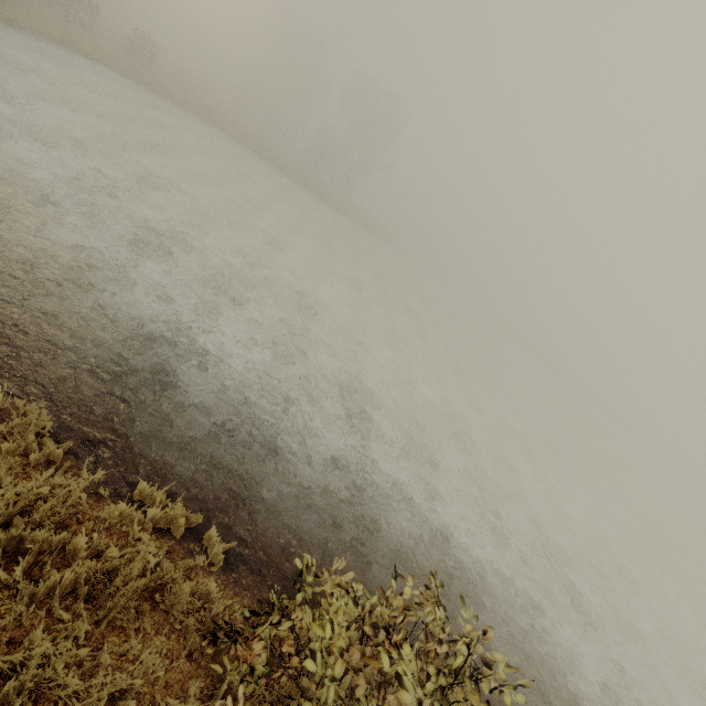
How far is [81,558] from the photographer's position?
11.5 feet

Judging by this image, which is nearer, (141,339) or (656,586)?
(141,339)

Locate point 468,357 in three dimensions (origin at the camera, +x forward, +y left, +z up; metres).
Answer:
(24.88, -8.12, -0.35)

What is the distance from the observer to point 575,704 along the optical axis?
6.36m

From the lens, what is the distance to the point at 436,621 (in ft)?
9.85

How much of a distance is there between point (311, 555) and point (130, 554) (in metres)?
2.50

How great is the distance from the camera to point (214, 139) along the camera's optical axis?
90.7 ft

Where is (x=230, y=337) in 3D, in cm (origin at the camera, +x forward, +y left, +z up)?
(861, 300, 39)

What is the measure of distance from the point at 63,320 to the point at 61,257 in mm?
2034

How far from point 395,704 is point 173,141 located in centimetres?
2467

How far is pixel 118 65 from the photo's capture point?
77.7 feet

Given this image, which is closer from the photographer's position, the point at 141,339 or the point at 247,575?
the point at 247,575

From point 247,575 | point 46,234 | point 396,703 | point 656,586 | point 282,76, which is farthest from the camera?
point 282,76

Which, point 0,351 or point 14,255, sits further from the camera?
point 14,255

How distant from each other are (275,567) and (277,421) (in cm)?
289

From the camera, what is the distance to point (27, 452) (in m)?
4.11

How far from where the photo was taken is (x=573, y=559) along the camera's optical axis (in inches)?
430

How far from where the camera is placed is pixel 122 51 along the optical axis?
92.3 feet

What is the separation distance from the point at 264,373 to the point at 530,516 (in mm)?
9660

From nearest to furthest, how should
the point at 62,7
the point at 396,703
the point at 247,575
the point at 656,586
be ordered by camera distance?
the point at 396,703 → the point at 247,575 → the point at 656,586 → the point at 62,7

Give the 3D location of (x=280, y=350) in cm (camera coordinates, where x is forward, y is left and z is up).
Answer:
(965, 197, 8)
